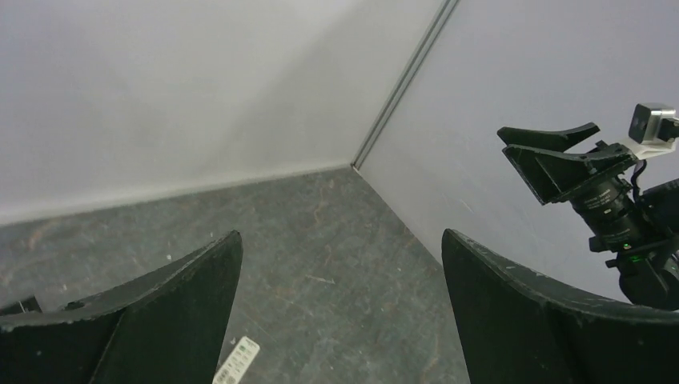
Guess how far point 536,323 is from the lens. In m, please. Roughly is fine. 0.08 m
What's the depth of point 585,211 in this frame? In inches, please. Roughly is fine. 16 in
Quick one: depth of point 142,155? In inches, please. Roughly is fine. 27 in
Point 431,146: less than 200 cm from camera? Yes
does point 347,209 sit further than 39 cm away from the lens Yes
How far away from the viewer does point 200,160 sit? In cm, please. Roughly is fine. 77 cm
